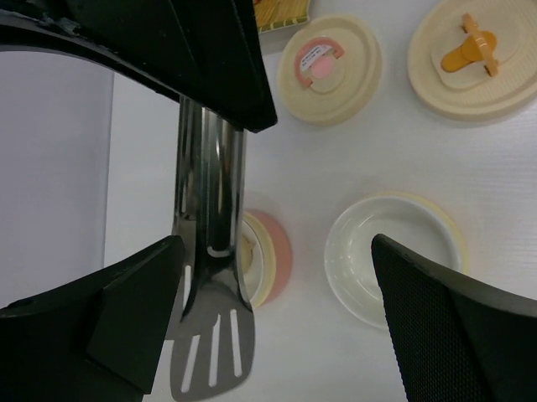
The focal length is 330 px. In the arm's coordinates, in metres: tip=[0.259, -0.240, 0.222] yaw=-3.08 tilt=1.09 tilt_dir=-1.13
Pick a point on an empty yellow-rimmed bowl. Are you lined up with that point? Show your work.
Empty yellow-rimmed bowl: at (357, 258)
Spot straight below the gripper: (399, 237)
Gap right in the picture ≈ -0.037 m
Gap up in the picture ≈ -0.020 m
Picture right, in the arm's axes = (cos(yaw), sin(yaw)) = (cos(-3.08), sin(-3.08)) = (-0.998, -0.062)
Picture up, in the arm's axes = (-sin(yaw), cos(yaw)) = (0.062, -0.998)
Move = gap right × picture right + gap up × picture up = -0.037 × (-0.998, -0.062) + (-0.020) × (0.062, -0.998) = (0.036, 0.022) m
Goal = tip + move = (0.259, -0.240) + (0.036, 0.022) = (0.295, -0.218) m
Distance to move = √(0.036² + 0.022²) = 0.042 m
Lined up (within 0.02 m)? 0.042 ≥ 0.02, so no
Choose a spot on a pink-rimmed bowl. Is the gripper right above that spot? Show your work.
Pink-rimmed bowl: at (281, 252)
Spot straight below the gripper: (399, 237)
Gap right in the picture ≈ -0.116 m
Gap up in the picture ≈ -0.016 m
Picture right, in the arm's axes = (cos(yaw), sin(yaw)) = (cos(-3.08), sin(-3.08)) = (-0.998, -0.062)
Picture up, in the arm's axes = (-sin(yaw), cos(yaw)) = (0.062, -0.998)
Move = gap right × picture right + gap up × picture up = -0.116 × (-0.998, -0.062) + (-0.016) × (0.062, -0.998) = (0.115, 0.023) m
Goal = tip + move = (0.259, -0.240) + (0.115, 0.023) = (0.374, -0.217) m
Distance to move = √(0.115² + 0.023²) = 0.117 m
Lined up (within 0.02 m)? 0.117 ≥ 0.02, so no
